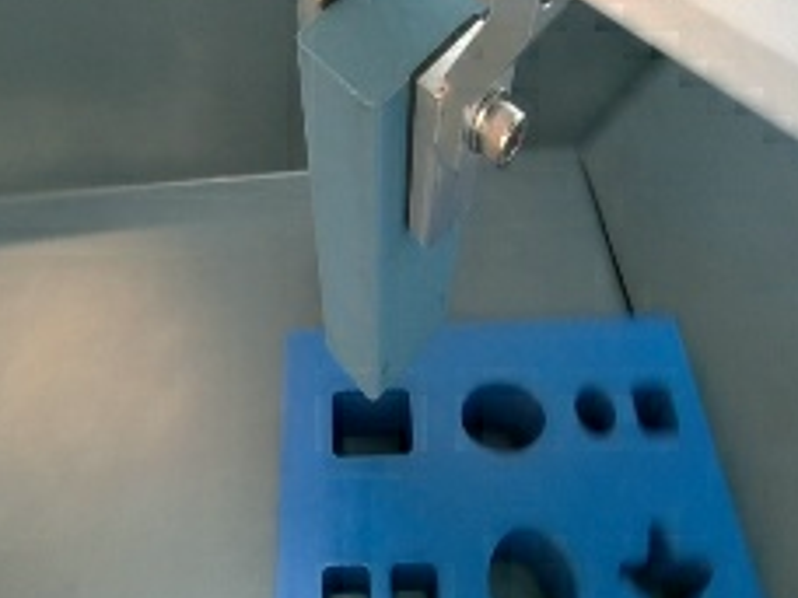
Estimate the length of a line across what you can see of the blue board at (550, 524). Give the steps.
True size ≈ 22.6 cm
Endpoints: (281, 524), (733, 524)
Size in pixels = 733 - 281 = 452 px
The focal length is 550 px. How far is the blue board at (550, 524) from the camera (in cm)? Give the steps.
Depth = focal length · true size / size in pixels = 550 · 22.6 / 452 = 27.5 cm
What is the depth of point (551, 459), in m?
0.285
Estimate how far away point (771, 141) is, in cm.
32.6
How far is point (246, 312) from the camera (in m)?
0.382
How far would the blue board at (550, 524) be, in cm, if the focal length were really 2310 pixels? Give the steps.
Depth = focal length · true size / size in pixels = 2310 · 22.6 / 452 = 115.5 cm
